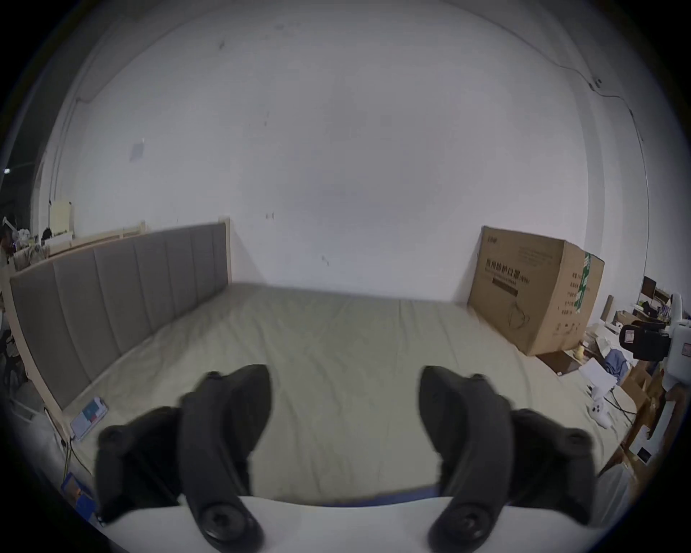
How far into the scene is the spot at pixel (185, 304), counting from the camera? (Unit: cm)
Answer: 71.0 centimeters, roughly.
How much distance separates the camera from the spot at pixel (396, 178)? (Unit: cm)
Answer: I'd say 100.0 centimeters.
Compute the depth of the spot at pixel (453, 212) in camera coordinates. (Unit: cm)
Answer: 104.1 centimeters or so.
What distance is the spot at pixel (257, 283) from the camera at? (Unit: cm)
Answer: 117.4 centimeters from the camera.
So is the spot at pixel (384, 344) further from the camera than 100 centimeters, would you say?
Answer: no
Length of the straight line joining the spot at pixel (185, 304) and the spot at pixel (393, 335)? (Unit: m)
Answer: Straight line: 0.894 meters.
